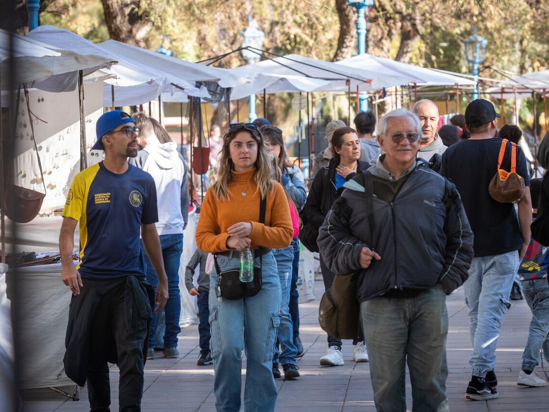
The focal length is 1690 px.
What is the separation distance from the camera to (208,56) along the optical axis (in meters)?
48.7

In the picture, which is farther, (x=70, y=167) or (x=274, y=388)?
(x=70, y=167)

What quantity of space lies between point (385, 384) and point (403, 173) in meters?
1.00

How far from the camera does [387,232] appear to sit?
7.78m

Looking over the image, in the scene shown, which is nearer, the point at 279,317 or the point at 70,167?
the point at 279,317

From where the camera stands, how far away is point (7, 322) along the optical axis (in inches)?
436

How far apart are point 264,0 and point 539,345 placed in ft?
115

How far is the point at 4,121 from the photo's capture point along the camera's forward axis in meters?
15.7

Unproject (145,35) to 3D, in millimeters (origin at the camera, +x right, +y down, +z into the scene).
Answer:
(-2711, -3586, 35652)

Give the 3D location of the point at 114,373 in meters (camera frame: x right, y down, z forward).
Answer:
(-1.33, 1.39, 14.06)

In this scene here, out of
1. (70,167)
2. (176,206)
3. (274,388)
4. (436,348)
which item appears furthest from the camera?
(70,167)

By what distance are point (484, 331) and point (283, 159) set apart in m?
2.79

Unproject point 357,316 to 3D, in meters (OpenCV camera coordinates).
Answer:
(0.40, 0.53, 8.21)

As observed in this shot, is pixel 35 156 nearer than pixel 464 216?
No

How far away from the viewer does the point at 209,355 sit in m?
14.3

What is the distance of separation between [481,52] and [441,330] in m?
43.2

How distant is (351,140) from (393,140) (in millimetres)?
4793

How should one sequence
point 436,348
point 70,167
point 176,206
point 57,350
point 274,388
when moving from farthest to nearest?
1. point 70,167
2. point 176,206
3. point 57,350
4. point 274,388
5. point 436,348

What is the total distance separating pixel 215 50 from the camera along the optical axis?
4999 cm

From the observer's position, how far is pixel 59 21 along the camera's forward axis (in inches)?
1827

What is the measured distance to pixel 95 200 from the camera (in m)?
9.82

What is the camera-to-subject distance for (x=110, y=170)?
1006cm

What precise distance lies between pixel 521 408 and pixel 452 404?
0.53 metres
